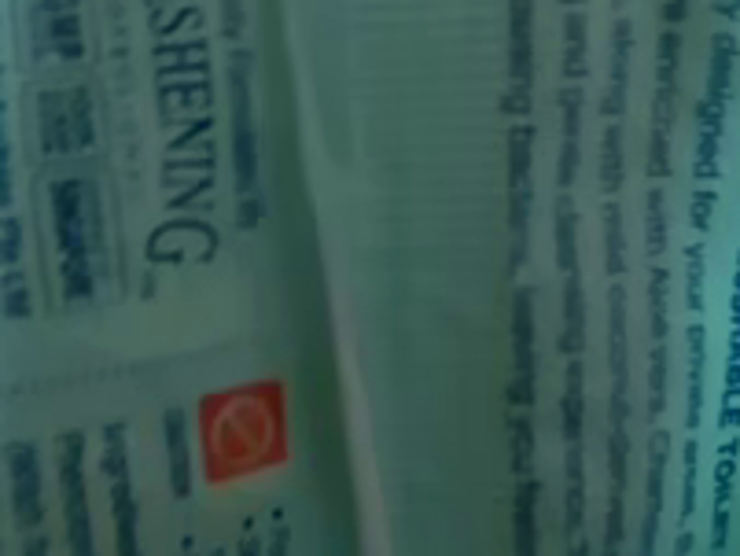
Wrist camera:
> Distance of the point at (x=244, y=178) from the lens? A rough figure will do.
7cm
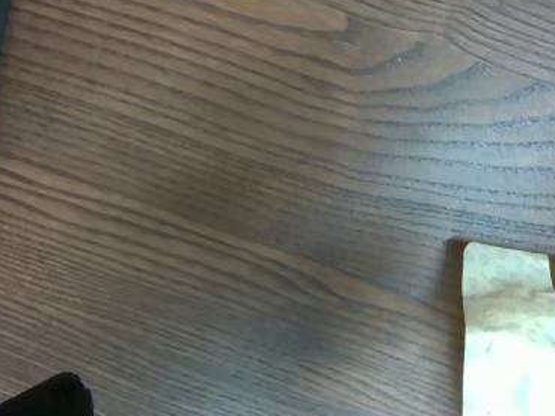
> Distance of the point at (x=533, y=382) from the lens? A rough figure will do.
22cm
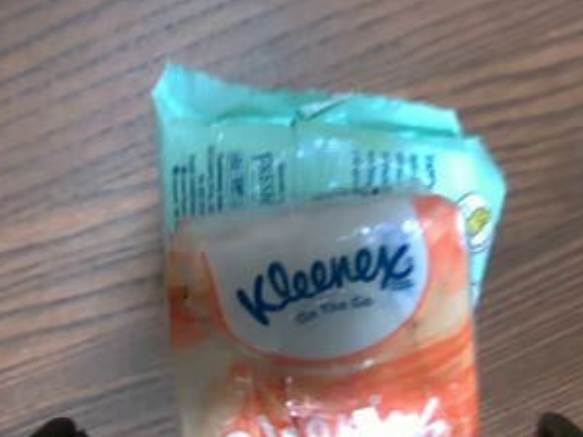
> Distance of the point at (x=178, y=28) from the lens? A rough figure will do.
24cm
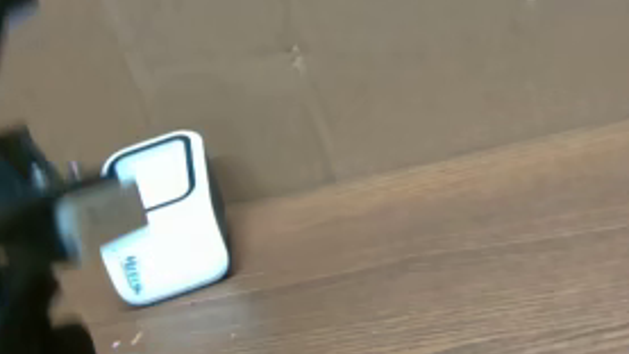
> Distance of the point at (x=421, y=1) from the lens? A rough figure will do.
58cm
